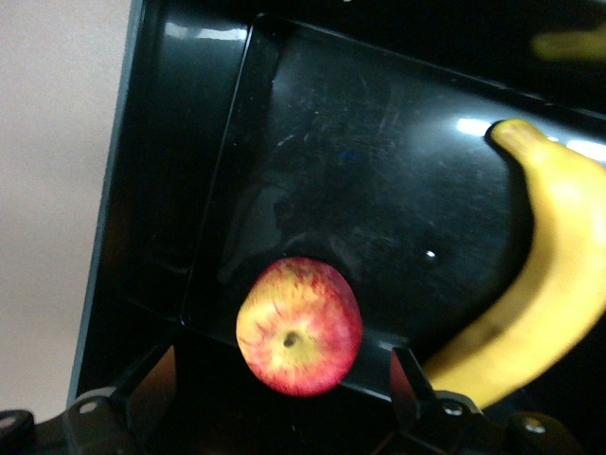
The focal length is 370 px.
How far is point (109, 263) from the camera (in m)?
0.164
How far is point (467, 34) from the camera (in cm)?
16.5
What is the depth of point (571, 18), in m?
0.131
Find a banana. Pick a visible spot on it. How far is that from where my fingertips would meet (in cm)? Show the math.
Where the fingertips would meet: pixel (282, 370), depth ~ 16.4 cm
Banana: pixel (549, 275), depth ~ 19.6 cm
Forward = object depth - fingertip depth = 19.6 - 16.4 = 3.2 cm
Right of the fingertips ~ 14.1 cm
Down from the fingertips ~ -3.9 cm
Straight-line distance = sqrt(forward**2 + right**2 + down**2) = sqrt(3.2**2 + 14.1**2 + (-3.9)**2) = 15.0 cm
